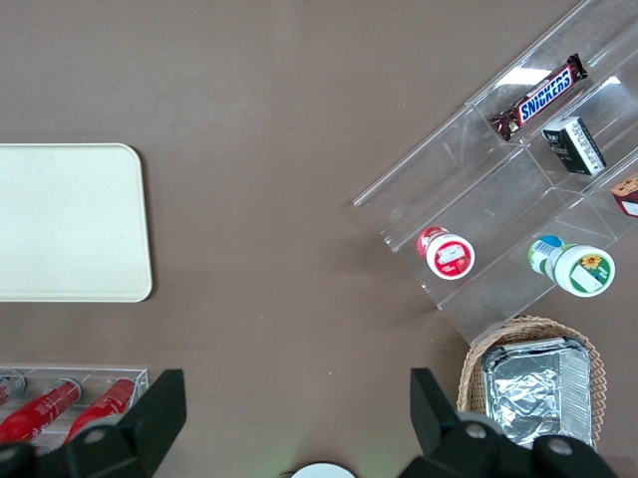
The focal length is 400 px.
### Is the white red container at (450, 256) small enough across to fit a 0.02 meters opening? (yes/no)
no

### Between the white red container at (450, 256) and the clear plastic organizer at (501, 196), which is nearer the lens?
The white red container, I think.

